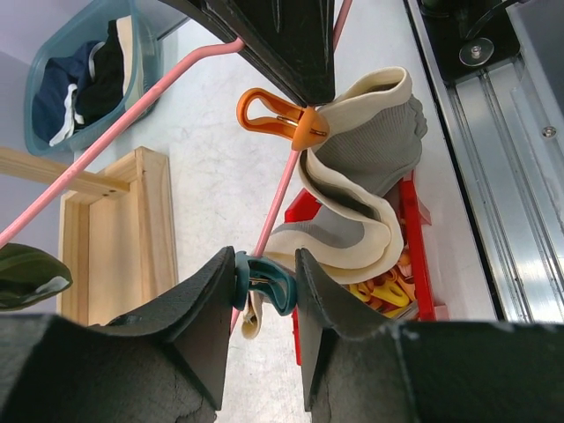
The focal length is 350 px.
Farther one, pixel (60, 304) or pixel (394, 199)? pixel (60, 304)
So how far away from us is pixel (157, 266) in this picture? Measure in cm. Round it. 48 cm
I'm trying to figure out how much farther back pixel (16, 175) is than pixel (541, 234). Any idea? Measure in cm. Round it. 20 cm
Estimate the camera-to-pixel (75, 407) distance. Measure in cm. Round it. 4 cm
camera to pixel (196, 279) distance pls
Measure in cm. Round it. 11 cm
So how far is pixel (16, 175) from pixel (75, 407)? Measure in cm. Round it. 58 cm
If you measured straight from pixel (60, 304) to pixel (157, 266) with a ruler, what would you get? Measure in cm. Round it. 23 cm
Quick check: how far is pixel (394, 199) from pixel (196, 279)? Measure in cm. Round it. 22 cm
